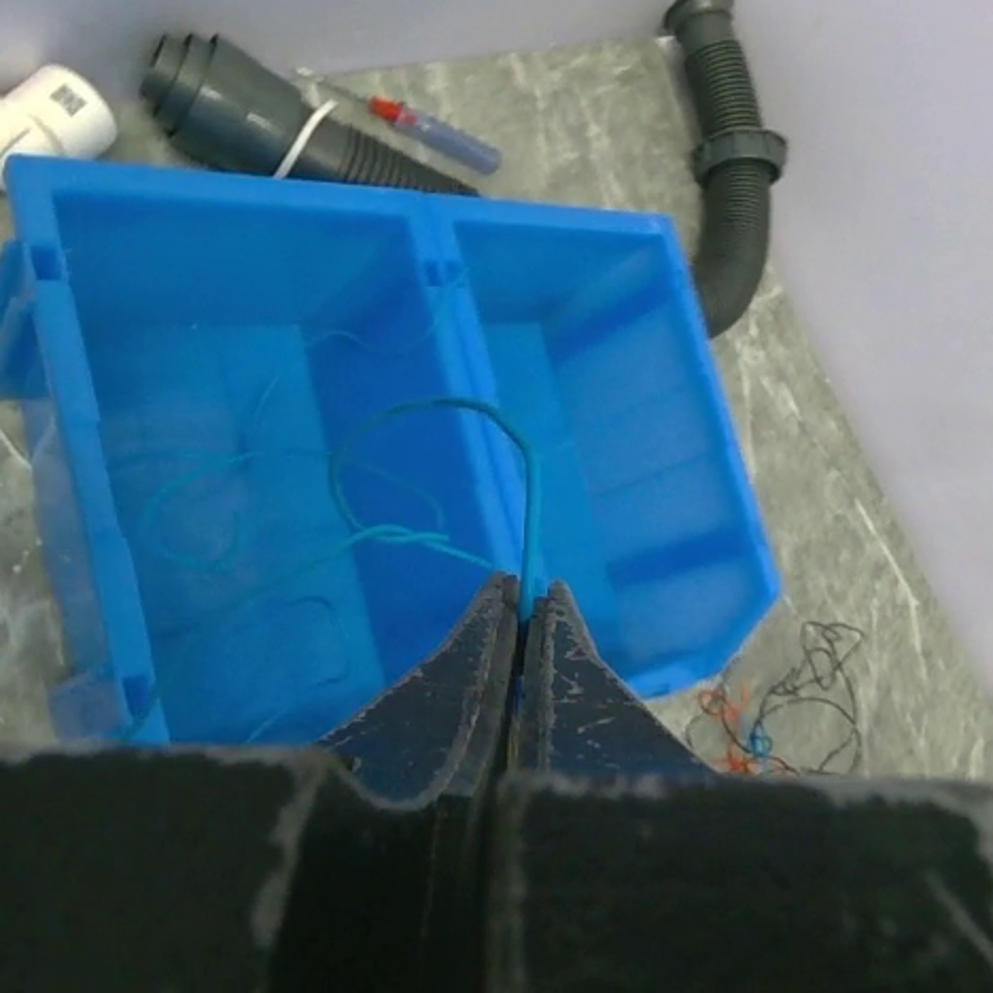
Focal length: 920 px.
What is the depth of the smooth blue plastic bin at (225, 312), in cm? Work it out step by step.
Physical span ≈ 31.3 cm
Edge pixels: (30, 450), (737, 450)
Apparent span = 737 - 30 = 707 px
Depth = focal length · physical span / apparent span = 920 · 31.3 / 707 = 40.7 cm
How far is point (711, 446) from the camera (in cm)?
46.5
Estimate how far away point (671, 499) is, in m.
0.490
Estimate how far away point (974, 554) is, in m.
0.759
